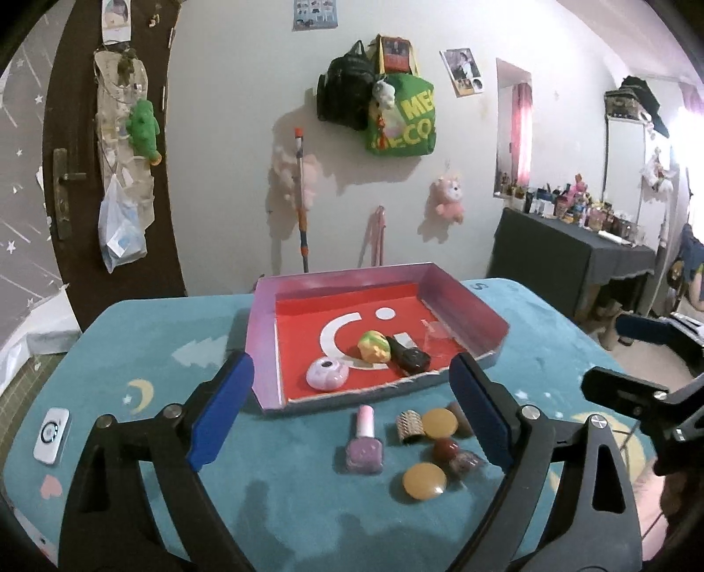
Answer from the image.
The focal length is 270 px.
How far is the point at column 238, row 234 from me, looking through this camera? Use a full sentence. Seen from the camera, the point at column 238, row 234 lies at a depth of 49.3 in.
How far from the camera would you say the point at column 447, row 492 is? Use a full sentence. Along the camera's viewing axis, the point at column 447, row 492 is 7.1 in out.
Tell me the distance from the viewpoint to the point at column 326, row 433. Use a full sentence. As far as I can tell, the point at column 326, row 433 is 9.8 in from the camera.
